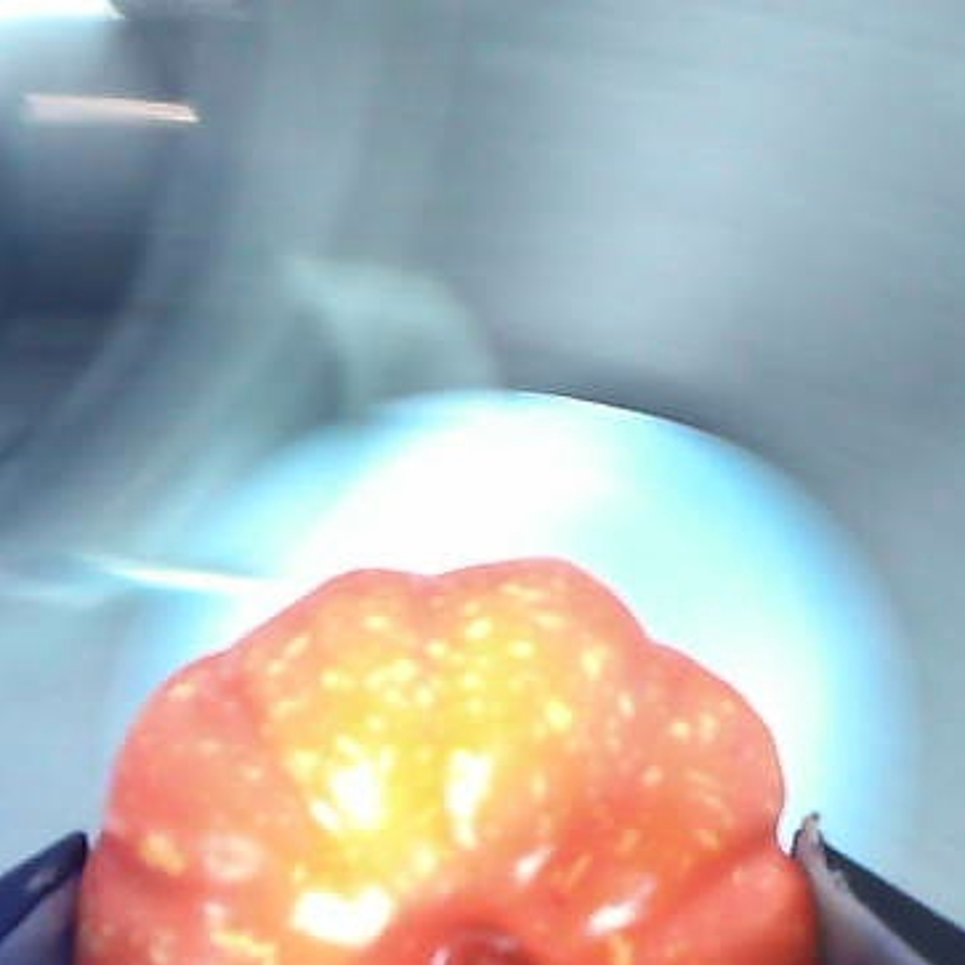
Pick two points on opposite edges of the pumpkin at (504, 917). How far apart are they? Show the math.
True size ~ 7.2 cm
Edges: (81, 917), (809, 917)
Size in the image = 809 - 81 = 728 px
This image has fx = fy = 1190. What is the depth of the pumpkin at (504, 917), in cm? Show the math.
Depth = focal length * true size / size in the image = 1190 * 7.2 / 728 = 11.8 cm
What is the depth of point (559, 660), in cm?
11.8
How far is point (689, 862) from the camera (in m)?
0.118
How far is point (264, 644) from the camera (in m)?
0.122
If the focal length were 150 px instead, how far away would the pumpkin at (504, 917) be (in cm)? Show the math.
Depth = focal length * true size / size in the image = 150 * 7.2 / 728 = 1.5 cm
